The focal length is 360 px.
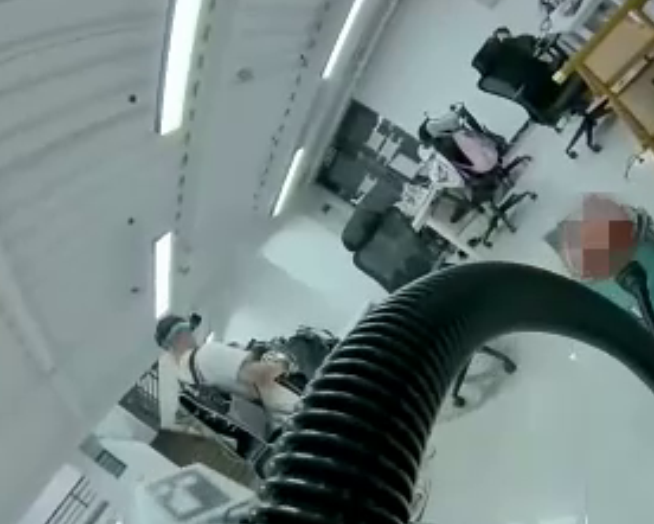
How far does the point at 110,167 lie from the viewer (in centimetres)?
256.5

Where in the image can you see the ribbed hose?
[349,439]

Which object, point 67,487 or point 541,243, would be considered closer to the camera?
point 541,243

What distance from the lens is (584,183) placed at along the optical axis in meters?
2.319

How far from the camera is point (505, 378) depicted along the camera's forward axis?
66.91 inches

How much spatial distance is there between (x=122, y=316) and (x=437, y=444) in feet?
11.725

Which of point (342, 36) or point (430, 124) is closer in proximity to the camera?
point (430, 124)

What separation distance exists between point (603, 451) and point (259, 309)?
516.8 cm

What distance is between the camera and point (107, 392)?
4113 millimetres

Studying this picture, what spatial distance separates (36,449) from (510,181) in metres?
6.405

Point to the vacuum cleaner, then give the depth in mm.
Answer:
[612,243], 965 mm

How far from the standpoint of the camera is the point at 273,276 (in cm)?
572.6

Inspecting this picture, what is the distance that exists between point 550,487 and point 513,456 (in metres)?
0.284

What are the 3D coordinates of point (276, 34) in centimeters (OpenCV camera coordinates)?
(-49.6, -235.3, 354.7)

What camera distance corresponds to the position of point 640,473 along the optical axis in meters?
0.700

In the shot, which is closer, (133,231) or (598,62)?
(598,62)

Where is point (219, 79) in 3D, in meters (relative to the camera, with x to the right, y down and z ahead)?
(-0.862, -1.532, 2.881)

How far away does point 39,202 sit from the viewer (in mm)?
2057

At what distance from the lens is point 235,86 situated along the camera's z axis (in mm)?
3518
